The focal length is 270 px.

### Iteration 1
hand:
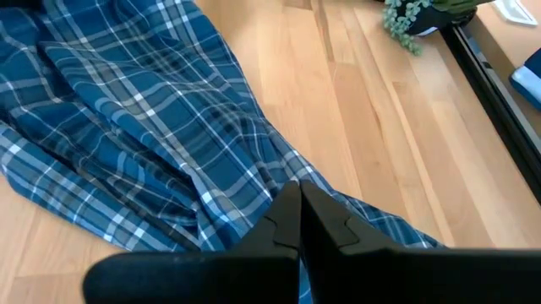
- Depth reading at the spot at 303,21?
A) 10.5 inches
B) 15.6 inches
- B) 15.6 inches
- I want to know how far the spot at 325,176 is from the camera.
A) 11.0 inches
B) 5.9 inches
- A) 11.0 inches
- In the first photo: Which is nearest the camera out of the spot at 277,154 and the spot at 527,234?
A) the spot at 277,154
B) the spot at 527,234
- A) the spot at 277,154

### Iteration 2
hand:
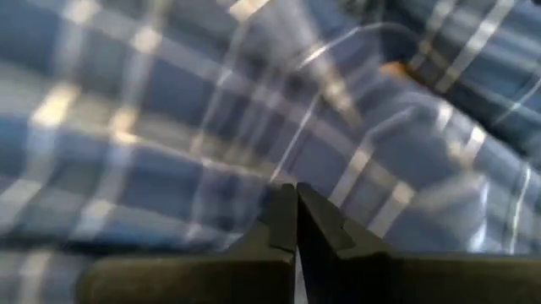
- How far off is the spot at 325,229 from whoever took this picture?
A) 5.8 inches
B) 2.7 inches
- B) 2.7 inches
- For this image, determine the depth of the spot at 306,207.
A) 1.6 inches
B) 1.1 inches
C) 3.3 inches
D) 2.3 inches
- C) 3.3 inches
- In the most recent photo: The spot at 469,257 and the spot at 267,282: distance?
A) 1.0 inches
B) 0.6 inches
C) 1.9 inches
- A) 1.0 inches
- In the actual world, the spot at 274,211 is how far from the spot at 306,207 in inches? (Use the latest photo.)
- 0.5 inches
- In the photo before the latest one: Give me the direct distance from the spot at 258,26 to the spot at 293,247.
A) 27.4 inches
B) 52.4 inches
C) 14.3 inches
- C) 14.3 inches
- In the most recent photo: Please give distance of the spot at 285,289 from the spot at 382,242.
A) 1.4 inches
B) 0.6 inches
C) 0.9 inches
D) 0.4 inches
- A) 1.4 inches
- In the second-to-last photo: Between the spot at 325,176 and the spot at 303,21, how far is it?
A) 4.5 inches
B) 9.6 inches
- B) 9.6 inches
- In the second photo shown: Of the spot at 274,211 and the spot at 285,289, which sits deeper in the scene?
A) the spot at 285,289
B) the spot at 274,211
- B) the spot at 274,211
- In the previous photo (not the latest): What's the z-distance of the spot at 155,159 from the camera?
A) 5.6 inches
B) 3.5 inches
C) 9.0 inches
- C) 9.0 inches
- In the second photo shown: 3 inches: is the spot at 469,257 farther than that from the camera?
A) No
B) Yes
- A) No
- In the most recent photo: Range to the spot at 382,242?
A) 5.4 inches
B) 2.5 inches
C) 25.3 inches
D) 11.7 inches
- B) 2.5 inches
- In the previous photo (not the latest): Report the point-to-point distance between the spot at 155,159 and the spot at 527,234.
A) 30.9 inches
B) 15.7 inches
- B) 15.7 inches
